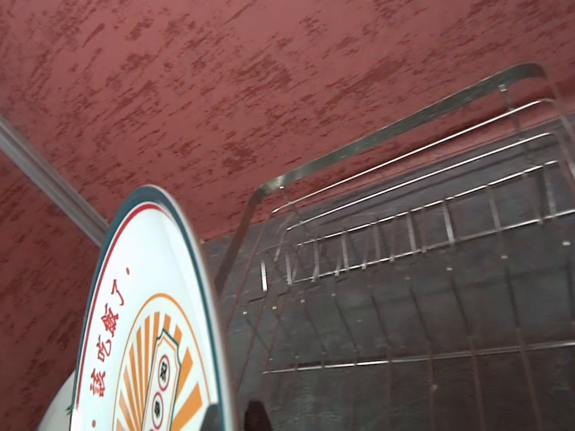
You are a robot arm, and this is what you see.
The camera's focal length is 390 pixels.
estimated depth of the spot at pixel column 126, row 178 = 29.2 inches
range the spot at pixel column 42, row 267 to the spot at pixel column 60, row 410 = 12.4 inches
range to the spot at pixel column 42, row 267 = 29.7 inches
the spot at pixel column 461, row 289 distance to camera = 14.9 inches
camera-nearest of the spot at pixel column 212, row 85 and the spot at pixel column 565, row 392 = the spot at pixel column 565, row 392
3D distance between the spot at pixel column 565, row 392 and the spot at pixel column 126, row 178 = 27.4 inches
